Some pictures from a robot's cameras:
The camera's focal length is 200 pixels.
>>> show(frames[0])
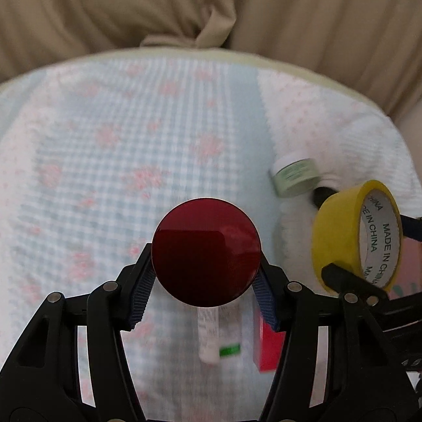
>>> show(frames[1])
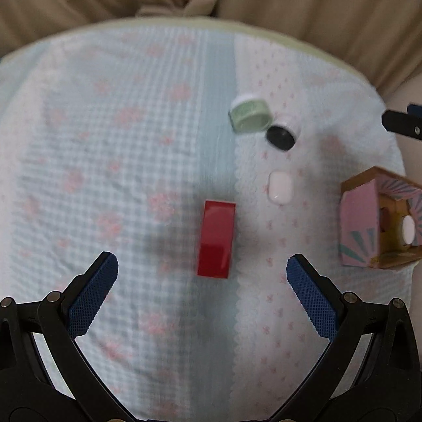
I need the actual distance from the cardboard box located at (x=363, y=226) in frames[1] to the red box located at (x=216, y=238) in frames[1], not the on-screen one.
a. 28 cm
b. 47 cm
a
